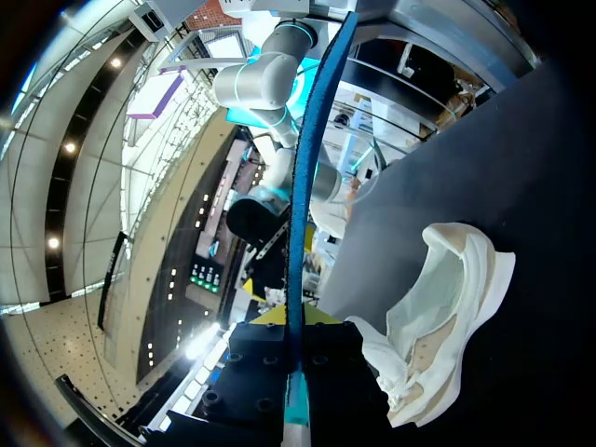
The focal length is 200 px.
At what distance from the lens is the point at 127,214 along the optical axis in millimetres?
4722

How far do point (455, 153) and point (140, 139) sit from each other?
21.764ft

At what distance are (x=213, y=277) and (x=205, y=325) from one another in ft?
6.03

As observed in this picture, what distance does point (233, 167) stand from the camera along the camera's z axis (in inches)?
258.81

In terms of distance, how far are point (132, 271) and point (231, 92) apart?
7.09 m

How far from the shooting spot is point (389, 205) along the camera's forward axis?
0.56m

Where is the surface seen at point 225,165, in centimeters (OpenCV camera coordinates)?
(-255.6, -228.0, 657.2)

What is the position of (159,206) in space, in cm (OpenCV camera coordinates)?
(-440.4, -70.7, 522.3)

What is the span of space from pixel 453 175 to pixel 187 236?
727.4cm

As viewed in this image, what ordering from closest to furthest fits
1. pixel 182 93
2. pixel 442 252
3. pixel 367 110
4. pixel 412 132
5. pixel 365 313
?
1. pixel 442 252
2. pixel 365 313
3. pixel 412 132
4. pixel 367 110
5. pixel 182 93

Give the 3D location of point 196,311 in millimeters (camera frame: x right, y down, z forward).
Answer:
(-3677, 3055, 6093)

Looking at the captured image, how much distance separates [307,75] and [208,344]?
6.95m

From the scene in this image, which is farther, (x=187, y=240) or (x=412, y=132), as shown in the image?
(x=187, y=240)

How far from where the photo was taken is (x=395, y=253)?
437mm

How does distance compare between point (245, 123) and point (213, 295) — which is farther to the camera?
point (213, 295)

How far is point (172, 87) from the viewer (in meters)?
1.41

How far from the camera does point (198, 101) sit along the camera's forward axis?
4.76 m

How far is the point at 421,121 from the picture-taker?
148.4 cm

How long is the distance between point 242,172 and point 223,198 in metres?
1.16

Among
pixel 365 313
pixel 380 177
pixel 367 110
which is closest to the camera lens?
pixel 365 313

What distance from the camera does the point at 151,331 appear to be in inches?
201.27

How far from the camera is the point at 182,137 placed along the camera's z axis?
514.3 centimetres

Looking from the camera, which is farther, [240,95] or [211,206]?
[211,206]
